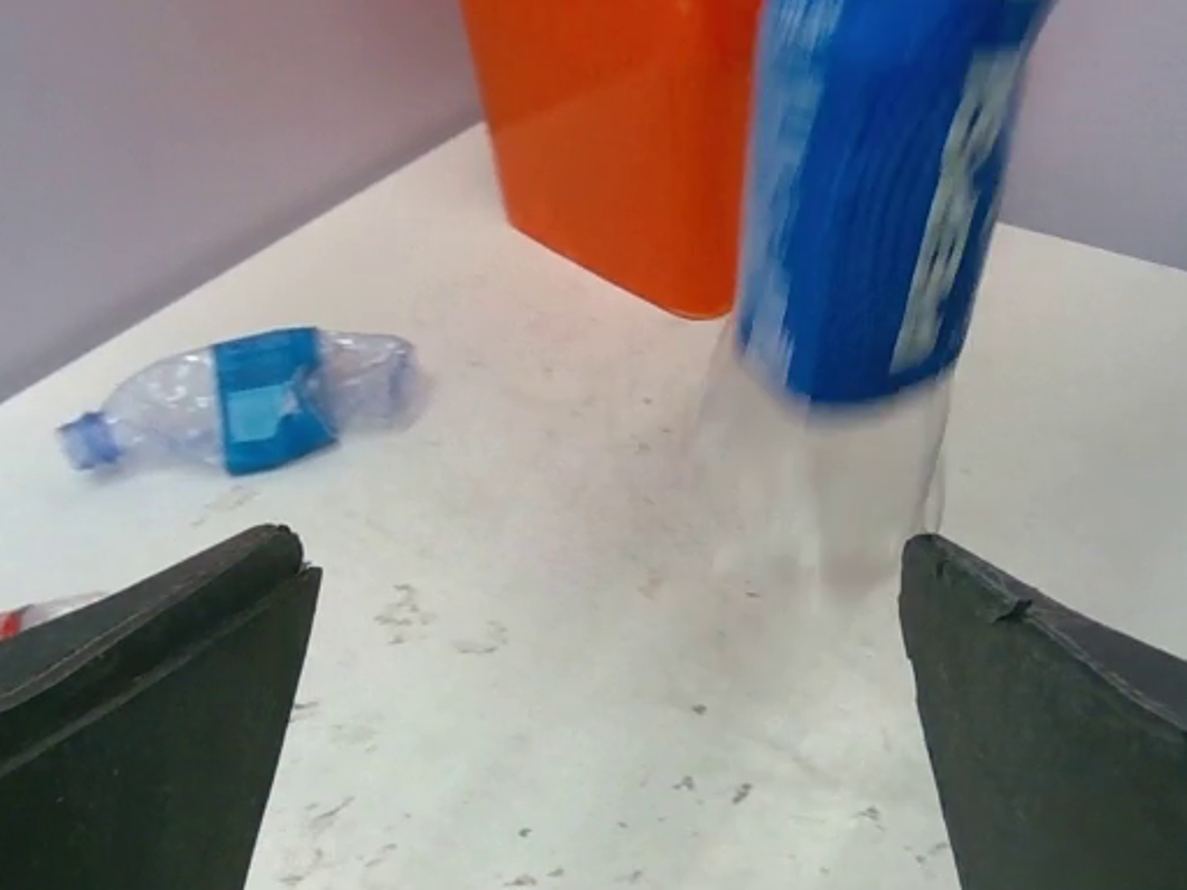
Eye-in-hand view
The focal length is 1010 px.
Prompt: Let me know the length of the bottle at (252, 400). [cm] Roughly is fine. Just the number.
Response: 20

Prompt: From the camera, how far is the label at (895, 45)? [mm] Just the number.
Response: 143

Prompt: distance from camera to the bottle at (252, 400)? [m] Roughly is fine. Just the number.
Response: 0.60

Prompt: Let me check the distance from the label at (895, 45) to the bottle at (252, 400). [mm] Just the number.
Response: 527

